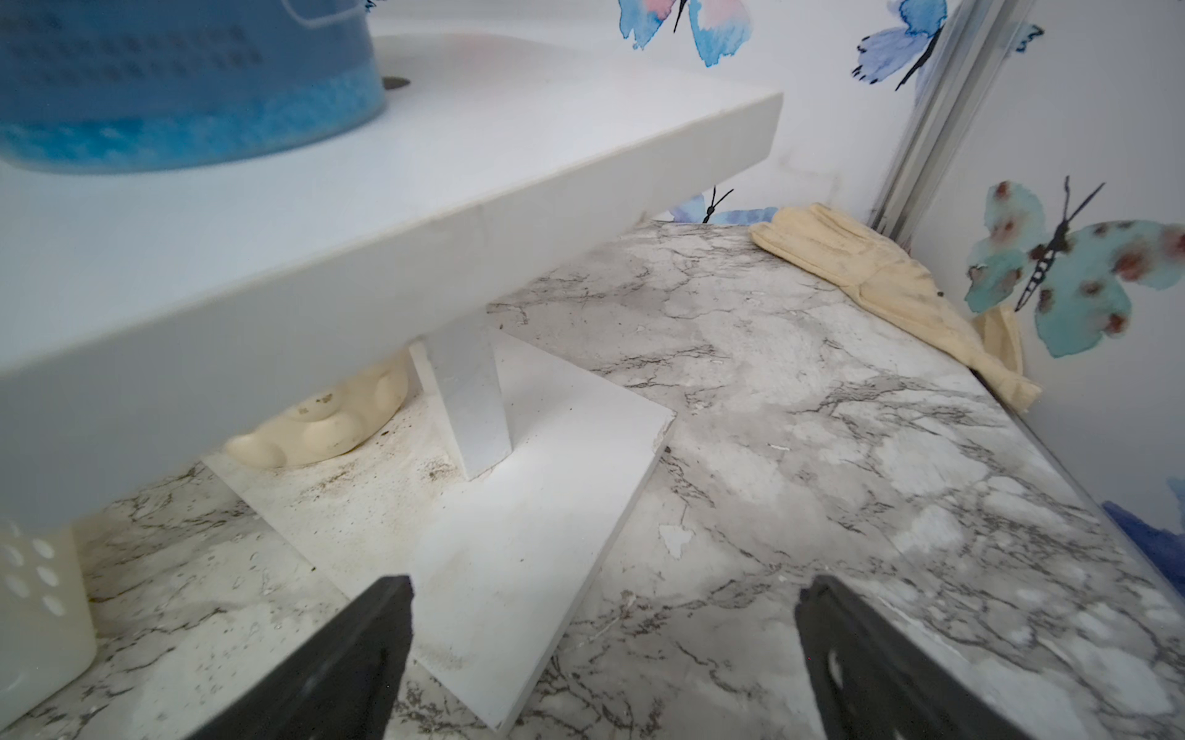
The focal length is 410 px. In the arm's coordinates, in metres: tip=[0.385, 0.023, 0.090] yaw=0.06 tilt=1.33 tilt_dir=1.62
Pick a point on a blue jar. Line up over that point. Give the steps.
Blue jar: at (133, 83)
Where the gripper would land: (590, 703)
Error right in the picture ≈ -0.067 m
Error up in the picture ≈ 0.027 m
Picture right, in the arm's axes = (cos(yaw), sin(yaw)) = (cos(0.06), sin(0.06)) = (0.998, 0.060)
Picture up, in the arm's axes = (-sin(yaw), cos(yaw)) = (-0.060, 0.998)
Move = error right × picture right + error up × picture up = -0.067 × (0.998, 0.060) + 0.027 × (-0.060, 0.998) = (-0.068, 0.023) m
Target = tip + move = (0.385, 0.023) + (-0.068, 0.023) = (0.317, 0.046) m
Distance to move = √((-0.068)² + 0.023²) = 0.072 m
Lined up to begin with (within 0.02 m)? 0.072 ≥ 0.02, so no
